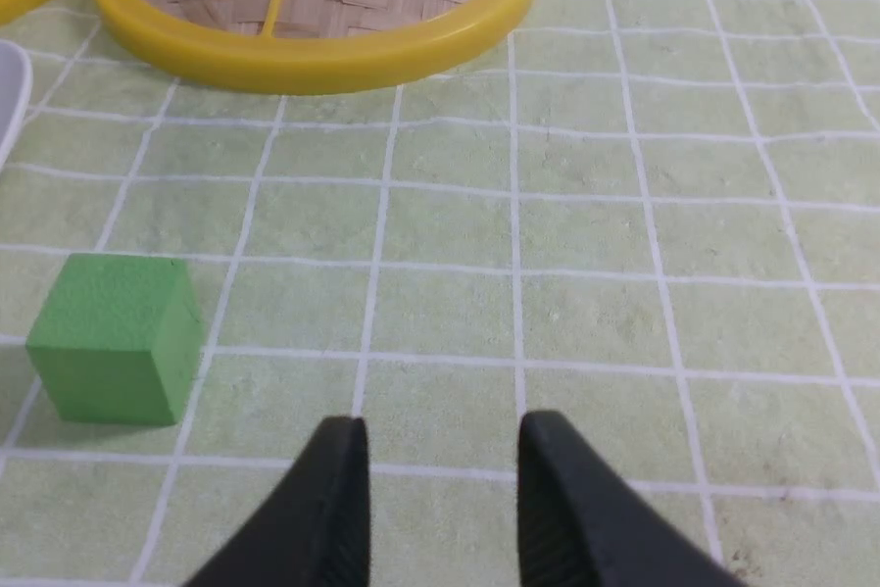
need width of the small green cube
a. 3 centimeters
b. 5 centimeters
b
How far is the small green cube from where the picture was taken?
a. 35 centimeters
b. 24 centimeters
b
